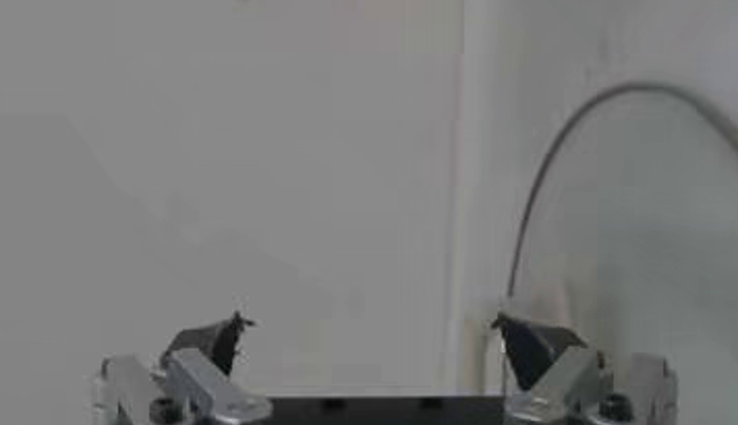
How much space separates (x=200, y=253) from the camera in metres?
0.620

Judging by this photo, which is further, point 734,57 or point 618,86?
point 618,86

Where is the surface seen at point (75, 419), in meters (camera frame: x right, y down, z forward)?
(-0.265, 0.187, 0.611)

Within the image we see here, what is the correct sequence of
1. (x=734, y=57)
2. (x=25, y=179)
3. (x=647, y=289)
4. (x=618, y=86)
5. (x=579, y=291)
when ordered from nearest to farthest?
(x=734, y=57), (x=647, y=289), (x=618, y=86), (x=579, y=291), (x=25, y=179)

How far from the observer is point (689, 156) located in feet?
0.889

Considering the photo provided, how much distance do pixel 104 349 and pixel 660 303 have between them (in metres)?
0.492

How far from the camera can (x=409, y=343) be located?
2.163ft

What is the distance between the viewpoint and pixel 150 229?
2.007 ft

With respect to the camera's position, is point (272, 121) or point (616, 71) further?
point (272, 121)

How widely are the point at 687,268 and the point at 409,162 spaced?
0.393 meters

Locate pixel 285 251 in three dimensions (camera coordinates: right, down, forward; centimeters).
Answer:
(-7.9, 3.6, 63.2)

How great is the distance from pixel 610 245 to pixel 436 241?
0.321 meters

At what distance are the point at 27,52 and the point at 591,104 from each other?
48.7 cm

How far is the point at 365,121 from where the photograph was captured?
637 mm

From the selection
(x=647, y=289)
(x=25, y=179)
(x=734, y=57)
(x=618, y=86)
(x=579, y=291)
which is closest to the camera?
(x=734, y=57)

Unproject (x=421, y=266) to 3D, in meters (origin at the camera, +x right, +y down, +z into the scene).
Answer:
(0.049, 0.050, 0.657)

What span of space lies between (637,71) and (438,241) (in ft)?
1.150

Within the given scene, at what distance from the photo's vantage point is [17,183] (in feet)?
1.941

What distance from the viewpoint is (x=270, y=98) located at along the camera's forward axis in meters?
0.622

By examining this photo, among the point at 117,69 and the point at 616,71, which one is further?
the point at 117,69

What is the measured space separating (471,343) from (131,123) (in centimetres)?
35.2

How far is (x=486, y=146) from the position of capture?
52.6 cm

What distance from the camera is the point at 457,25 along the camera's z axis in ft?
2.094
